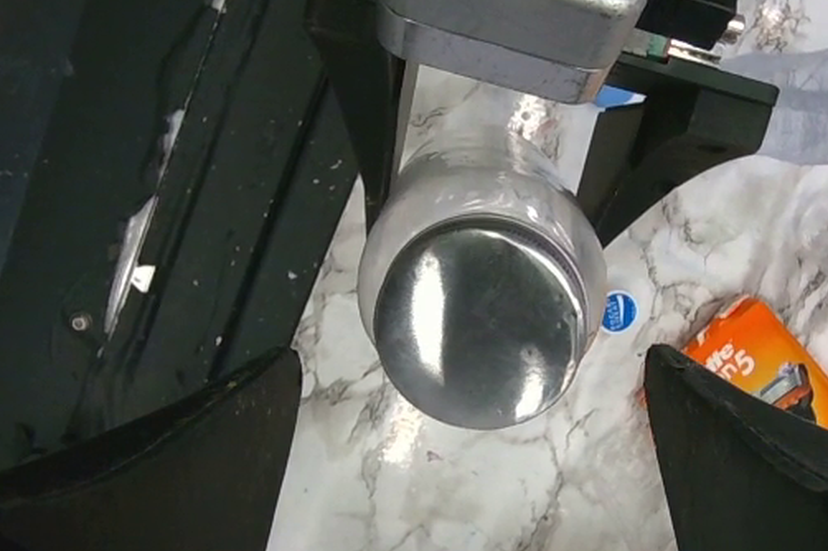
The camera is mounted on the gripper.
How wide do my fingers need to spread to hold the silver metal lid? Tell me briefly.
Around 51 millimeters across.
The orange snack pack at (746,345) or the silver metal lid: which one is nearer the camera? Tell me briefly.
the silver metal lid
